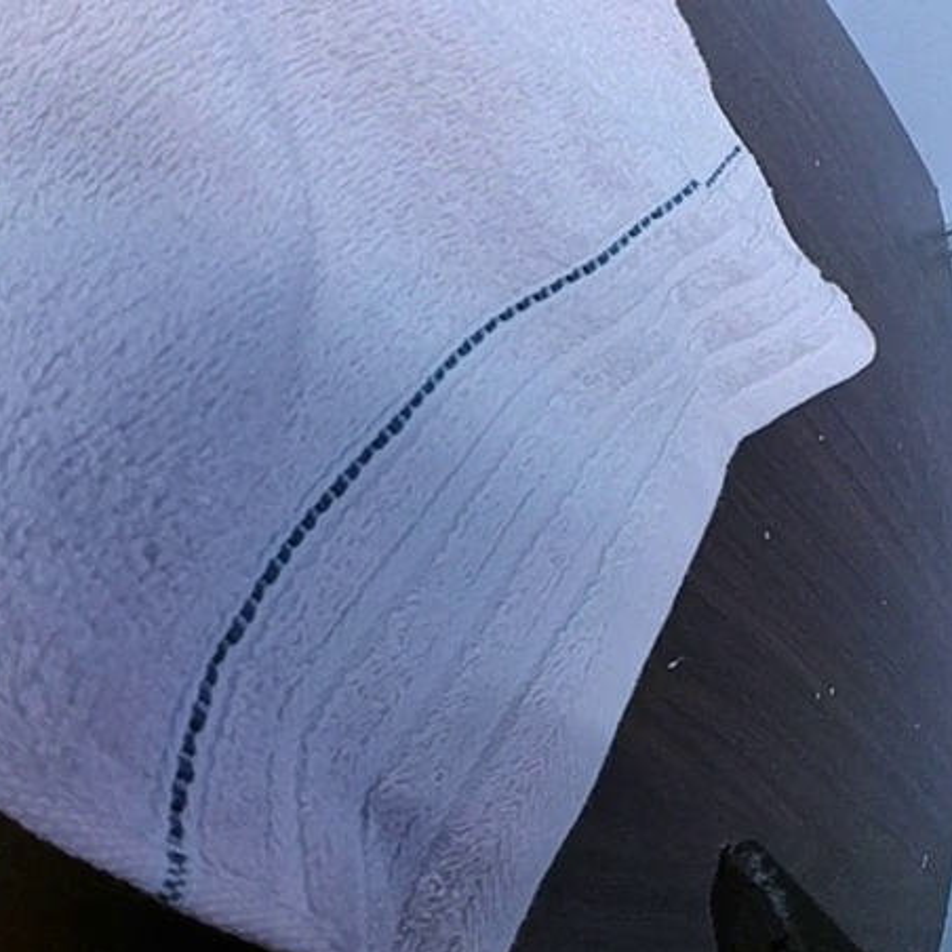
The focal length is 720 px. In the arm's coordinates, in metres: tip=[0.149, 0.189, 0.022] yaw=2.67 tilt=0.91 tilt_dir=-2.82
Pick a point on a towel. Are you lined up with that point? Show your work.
Towel: pixel (316, 352)
Spot straight below the gripper: (467, 858)
Gap right in the image ≈ -0.027 m
Gap up in the image ≈ 0.077 m
Image right, in the arm's axes = (cos(yaw), sin(yaw)) = (cos(2.67), sin(2.67)) = (-0.891, 0.454)
Image up, in the arm's axes = (-sin(yaw), cos(yaw)) = (-0.454, -0.891)
Move = gap right × image right + gap up × image up = -0.027 × (-0.891, 0.454) + 0.077 × (-0.454, -0.891) = (-0.011, -0.081) m
Goal = tip + move = (0.149, 0.189) + (-0.011, -0.081) = (0.138, 0.108) m
Length of the move = √((-0.011)² + (-0.081)²) = 0.082 m
Lined up (within 0.02 m)? 0.082 ≥ 0.02, so no
